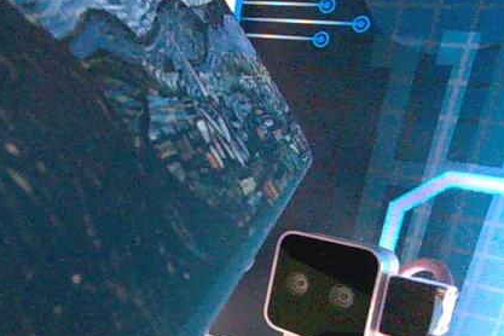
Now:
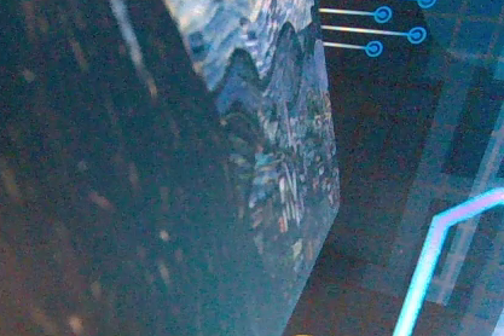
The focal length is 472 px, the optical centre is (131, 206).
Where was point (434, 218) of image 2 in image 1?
[390, 204]
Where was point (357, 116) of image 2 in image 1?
[309, 107]
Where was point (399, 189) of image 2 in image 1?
[355, 177]
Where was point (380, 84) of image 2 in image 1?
[329, 74]
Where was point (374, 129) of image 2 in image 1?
[326, 120]
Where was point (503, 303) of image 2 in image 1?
[461, 285]
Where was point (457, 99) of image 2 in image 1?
[404, 86]
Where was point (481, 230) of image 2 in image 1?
[435, 213]
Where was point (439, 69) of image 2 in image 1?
[385, 57]
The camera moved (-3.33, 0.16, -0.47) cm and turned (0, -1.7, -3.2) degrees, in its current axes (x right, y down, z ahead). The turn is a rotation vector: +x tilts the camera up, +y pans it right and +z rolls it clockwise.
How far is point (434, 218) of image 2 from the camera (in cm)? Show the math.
In image 1: (390, 204)
Lens distortion: small
Without the rotation = (390, 204) rotated by (0, 1.7, 3.2) degrees = (408, 219)
Disparity in x = 408 - 434 = -26 px
Pixels from centre = 408 - 131 = 277 px
Depth = (focal length × move right - pixels from centre × move ahead) / disparity = (472 × (-3.33) - 277 × (-0.47)) / (-26) = (-1571.76 - (-130.19)) / (-26) = -1441.57 / (-26) = 55.4 cm
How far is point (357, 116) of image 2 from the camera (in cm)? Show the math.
In image 1: (309, 107)
Lens distortion: small
Without the rotation = (309, 107) rotated by (0, 1.7, 3.2) degrees = (331, 116)
Disparity in x = 331 - 357 = -26 px
Pixels from centre = 331 - 131 = 200 px
Depth = (focal length × move right - pixels from centre × move ahead) / disparity = (472 × (-3.33) - 200 × (-0.47)) / (-26) = (-1571.76 - (-94)) / (-26) = -1477.76 / (-26) = 56.8 cm
